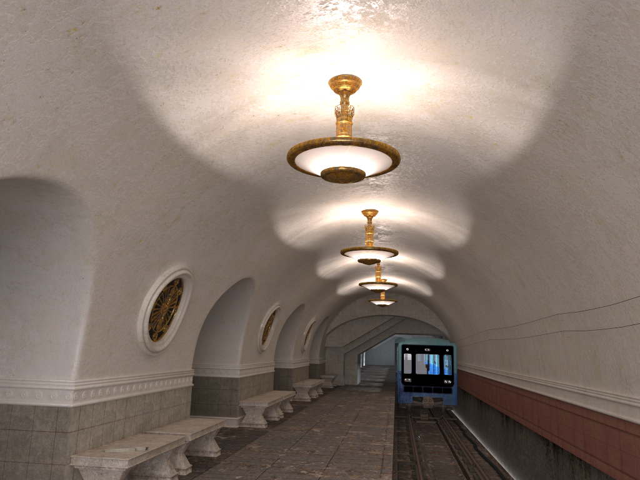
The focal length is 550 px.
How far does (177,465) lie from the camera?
701 cm

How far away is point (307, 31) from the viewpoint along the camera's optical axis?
4.25 m

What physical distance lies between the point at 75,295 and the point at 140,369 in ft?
5.77

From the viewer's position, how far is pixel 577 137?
4.42 metres

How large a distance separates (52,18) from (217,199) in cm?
360

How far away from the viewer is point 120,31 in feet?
12.0

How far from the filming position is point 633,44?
3.20m

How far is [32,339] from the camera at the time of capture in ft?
18.6

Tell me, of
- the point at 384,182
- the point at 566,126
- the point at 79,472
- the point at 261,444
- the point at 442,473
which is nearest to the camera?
the point at 566,126

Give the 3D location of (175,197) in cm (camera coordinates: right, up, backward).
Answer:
(-157, 47, -603)

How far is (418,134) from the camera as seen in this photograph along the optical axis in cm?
606

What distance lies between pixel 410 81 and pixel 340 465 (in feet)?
17.9

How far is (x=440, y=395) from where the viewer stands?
2039cm

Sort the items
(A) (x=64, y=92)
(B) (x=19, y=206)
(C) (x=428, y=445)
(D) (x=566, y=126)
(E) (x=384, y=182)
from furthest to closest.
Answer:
(C) (x=428, y=445), (E) (x=384, y=182), (B) (x=19, y=206), (D) (x=566, y=126), (A) (x=64, y=92)

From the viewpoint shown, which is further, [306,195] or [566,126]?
[306,195]

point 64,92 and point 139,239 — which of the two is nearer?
point 64,92

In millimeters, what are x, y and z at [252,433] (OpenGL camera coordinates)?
(-1268, -3650, -10457)

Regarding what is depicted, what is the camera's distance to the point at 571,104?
4.11 metres

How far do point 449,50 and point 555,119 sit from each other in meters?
1.03

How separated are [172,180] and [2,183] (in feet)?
5.35

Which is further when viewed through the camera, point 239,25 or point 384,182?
point 384,182

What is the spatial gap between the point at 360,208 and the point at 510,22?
598 centimetres

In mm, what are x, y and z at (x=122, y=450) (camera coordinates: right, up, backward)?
(-2044, -2186, -5744)
